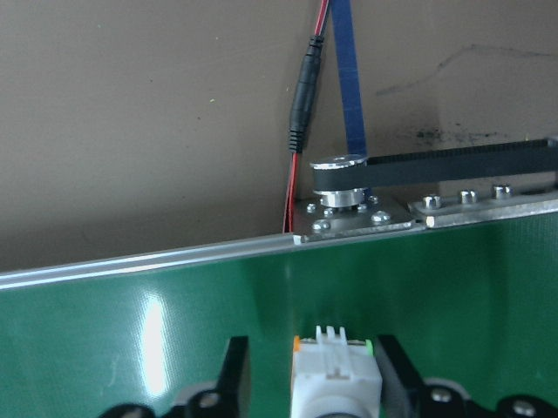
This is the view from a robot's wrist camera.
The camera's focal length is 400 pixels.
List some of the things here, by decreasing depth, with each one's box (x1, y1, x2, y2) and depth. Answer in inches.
1. blue tape strip: [330, 0, 367, 155]; 8.3 in
2. black cable connector: [289, 36, 323, 153]; 8.2 in
3. silver metal pulley: [310, 154, 371, 208]; 7.2 in
4. metal bracket: [294, 196, 417, 244]; 7.0 in
5. green conveyor belt: [0, 214, 558, 418]; 6.5 in
6. metal bracket: [409, 185, 558, 229]; 6.2 in
7. black timing belt: [313, 138, 558, 191]; 6.1 in

